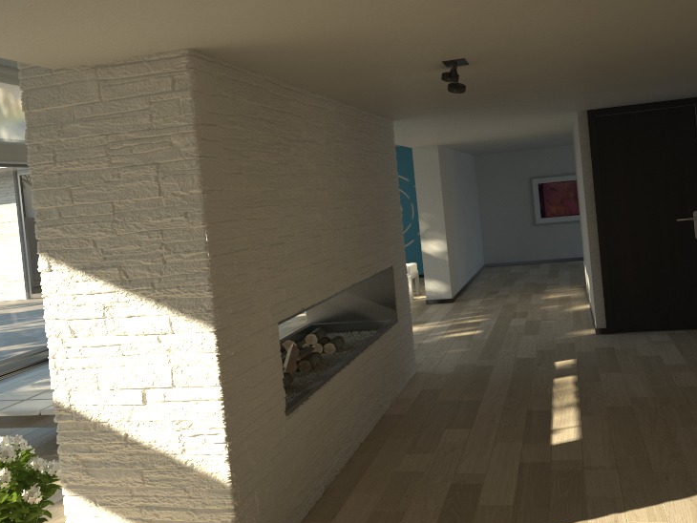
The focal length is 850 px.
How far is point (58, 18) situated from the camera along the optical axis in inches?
90.7

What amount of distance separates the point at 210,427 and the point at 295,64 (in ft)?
4.93

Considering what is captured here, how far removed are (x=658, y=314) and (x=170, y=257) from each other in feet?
18.2

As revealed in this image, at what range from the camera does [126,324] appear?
3.06 m

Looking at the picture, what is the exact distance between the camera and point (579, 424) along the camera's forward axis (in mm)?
4852

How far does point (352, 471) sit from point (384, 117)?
2809 mm

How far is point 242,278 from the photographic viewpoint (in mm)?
3244

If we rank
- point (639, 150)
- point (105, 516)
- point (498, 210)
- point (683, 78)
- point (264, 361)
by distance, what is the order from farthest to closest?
point (498, 210) > point (639, 150) > point (683, 78) > point (264, 361) > point (105, 516)

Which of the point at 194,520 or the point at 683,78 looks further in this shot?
the point at 683,78

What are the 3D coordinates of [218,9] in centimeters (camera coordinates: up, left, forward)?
(73, 37, 239)

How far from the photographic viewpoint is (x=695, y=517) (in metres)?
3.43

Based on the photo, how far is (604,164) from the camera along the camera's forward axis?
741cm

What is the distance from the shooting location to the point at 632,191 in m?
7.38

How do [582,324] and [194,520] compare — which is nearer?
[194,520]

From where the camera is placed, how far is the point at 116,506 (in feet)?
10.3

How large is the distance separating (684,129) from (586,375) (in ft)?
8.35

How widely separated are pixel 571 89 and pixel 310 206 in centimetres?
227

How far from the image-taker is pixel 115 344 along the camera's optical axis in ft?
10.1

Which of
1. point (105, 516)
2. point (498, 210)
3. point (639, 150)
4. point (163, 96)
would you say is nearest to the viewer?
point (163, 96)

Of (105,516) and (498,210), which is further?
(498,210)

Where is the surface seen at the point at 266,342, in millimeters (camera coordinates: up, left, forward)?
(-328, 334, 3456)

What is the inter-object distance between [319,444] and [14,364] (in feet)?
17.4

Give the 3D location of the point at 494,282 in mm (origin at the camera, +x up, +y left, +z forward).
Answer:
(-294, -2112, 12452)
